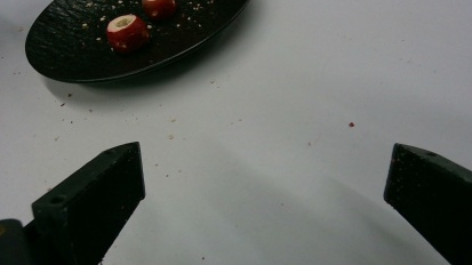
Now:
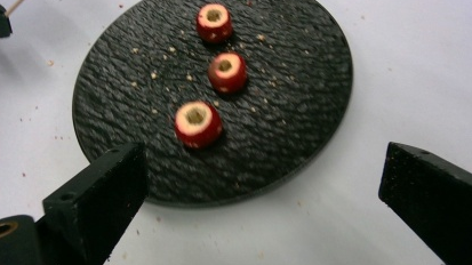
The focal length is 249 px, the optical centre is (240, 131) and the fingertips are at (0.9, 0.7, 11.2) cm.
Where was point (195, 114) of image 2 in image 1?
[124, 21]
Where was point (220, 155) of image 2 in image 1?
[144, 53]
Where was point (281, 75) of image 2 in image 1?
[204, 3]
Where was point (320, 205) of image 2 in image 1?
[229, 79]
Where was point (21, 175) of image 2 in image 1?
out of view
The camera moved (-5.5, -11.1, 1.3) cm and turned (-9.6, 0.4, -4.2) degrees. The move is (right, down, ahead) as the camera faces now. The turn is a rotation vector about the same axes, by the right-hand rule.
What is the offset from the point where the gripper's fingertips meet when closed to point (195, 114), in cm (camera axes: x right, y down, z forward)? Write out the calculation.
Match in image 1: (124, 21)
Lens distortion: small
With the camera's turn undone = (124, 21) rotated by (9.6, -0.4, 4.2) degrees = (121, -43)
Disparity in y = -43 - 114 = -157 px
Pixels from centre = -43 - 131 = -174 px
Depth = (focal length · move down - pixels from centre · move ahead) / disparity = (249 · (-11.1) - (-174) · 1.3) / (-157) = (-2763.9 - (-226.2)) / (-157) = -2537.7 / (-157) = 16.2 cm
Right of the camera = (x - centre x) · depth / focal length = (195 - 240) · 16.2 / 249 = -2.9 cm
Down from the camera = (y - centre y) · depth / focal length = (114 - 131) · 16.2 / 249 = -1.1 cm
Offset = (right, down, depth) - fingertips = (-2.9, -1.1, 16.2) - (0.9, 0.7, 11.2) = (-3.8, -1.8, 5.0) cm
Between the fingers? no
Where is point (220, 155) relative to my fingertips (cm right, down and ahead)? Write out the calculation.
Match in image 1: (144, 53)
Lens distortion: small
With the camera's turn undone = (144, 53) rotated by (9.6, -0.4, 4.2) degrees = (143, -4)
Disparity in y = -4 - 155 = -159 px
Pixels from centre = -4 - 131 = -135 px
Depth = (focal length · move down - pixels from centre · move ahead) / disparity = (249 · (-11.1) - (-135) · 1.3) / (-159) = (-2763.9 - (-175.5)) / (-159) = -2588.4 / (-159) = 16.3 cm
Right of the camera = (x - centre x) · depth / focal length = (220 - 240) · 16.3 / 249 = -1.3 cm
Down from the camera = (y - centre y) · depth / focal length = (155 - 131) · 16.3 / 249 = 1.6 cm
Offset = (right, down, depth) - fingertips = (-1.3, 1.6, 16.3) - (0.9, 0.7, 11.2) = (-2.2, 0.9, 5.1) cm
Between the fingers? no
